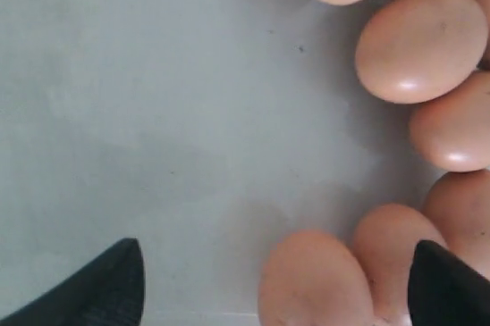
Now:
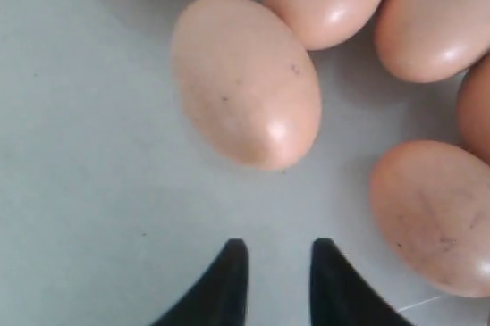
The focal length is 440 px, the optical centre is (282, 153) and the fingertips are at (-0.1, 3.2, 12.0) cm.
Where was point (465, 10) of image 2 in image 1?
out of view
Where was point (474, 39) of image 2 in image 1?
[481, 159]
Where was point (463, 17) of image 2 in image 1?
[488, 141]
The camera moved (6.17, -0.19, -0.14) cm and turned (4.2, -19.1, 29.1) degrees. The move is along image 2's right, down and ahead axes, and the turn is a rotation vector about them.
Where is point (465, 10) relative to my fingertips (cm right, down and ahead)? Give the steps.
In image 1: out of view, so can't triangulate
Estimated depth ≈ 13.6 cm
Right of the camera = (x - centre x) · depth / focal length = (465 - 282) · 13.6 / 440 = 5.7 cm
Down from the camera = (y - centre y) · depth / focal length = (10 - 153) · 13.6 / 440 = -4.4 cm
Offset = (right, down, depth) - fingertips = (5.7, -4.4, 13.6) - (-0.1, 3.2, 12.0) = (5.8, -7.6, 1.6) cm
Between the fingers? no
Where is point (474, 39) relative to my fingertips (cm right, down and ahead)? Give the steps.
In image 1: (481, 159)
Lens distortion: small
With the camera's turn undone = (481, 159) rotated by (-4.2, 19.1, -29.1) degrees = (668, 32)
Shift in x = 668 - 474 = 194 px
Pixels from centre = 668 - 282 = 386 px
Depth = (focal length · move right - pixels from centre · move ahead) / shift = (440 · 6.17 - 386 · (-0.14)) / 194 = (2714.8 - (-54.04)) / 194 = 2768.84 / 194 = 14.3 cm
Right of the camera = (x - centre x) · depth / focal length = (474 - 282) · 14.3 / 440 = 6.2 cm
Down from the camera = (y - centre y) · depth / focal length = (39 - 153) · 14.3 / 440 = -3.7 cm
Offset = (right, down, depth) - fingertips = (6.2, -3.7, 14.3) - (-0.1, 3.2, 12.0) = (6.3, -6.9, 2.3) cm
Between the fingers? no
